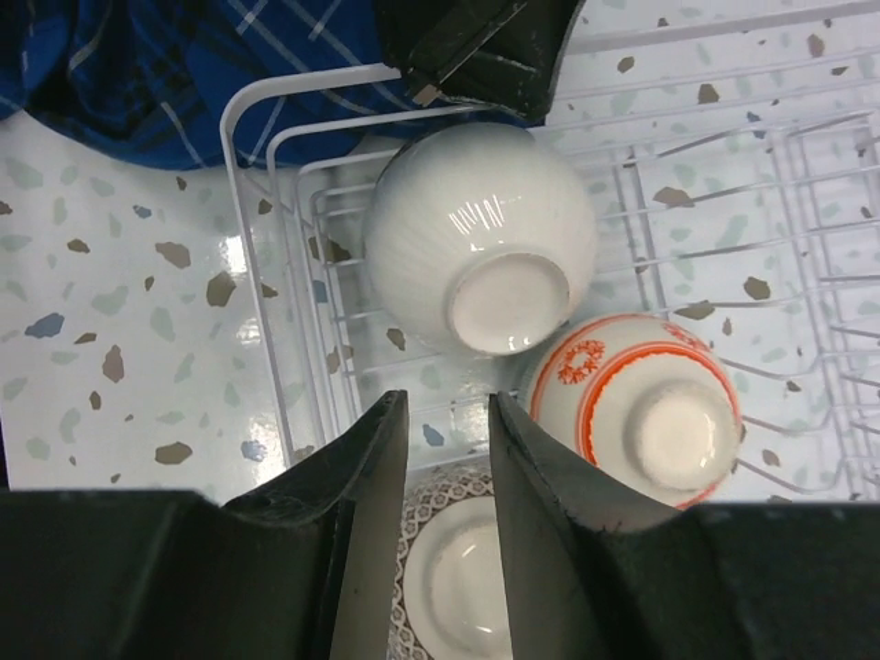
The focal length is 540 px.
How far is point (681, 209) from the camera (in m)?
0.348
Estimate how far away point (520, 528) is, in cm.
9.0
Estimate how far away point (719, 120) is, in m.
0.355
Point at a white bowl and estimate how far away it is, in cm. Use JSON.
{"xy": [481, 220], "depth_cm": 22.1}
